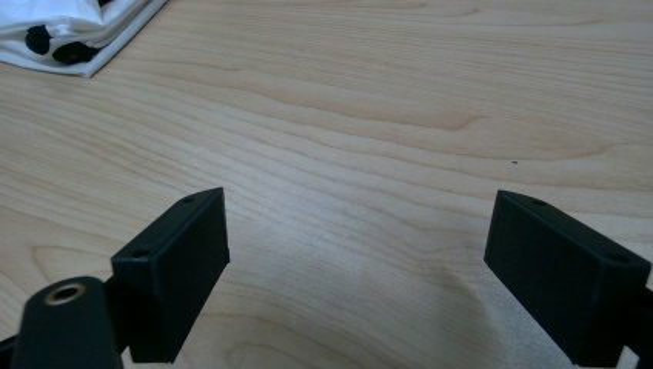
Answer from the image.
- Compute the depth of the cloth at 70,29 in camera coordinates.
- Roughly 19.4 centimeters.
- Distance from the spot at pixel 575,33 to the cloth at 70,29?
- Roughly 28.7 centimeters.
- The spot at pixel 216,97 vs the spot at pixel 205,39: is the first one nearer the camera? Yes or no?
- Yes.
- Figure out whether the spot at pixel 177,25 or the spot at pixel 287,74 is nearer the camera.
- The spot at pixel 287,74.
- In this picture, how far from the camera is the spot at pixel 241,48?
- Roughly 20.8 centimeters.
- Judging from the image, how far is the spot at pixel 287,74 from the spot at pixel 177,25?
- Roughly 10.9 centimeters.
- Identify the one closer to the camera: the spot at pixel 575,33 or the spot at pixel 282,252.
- The spot at pixel 282,252.
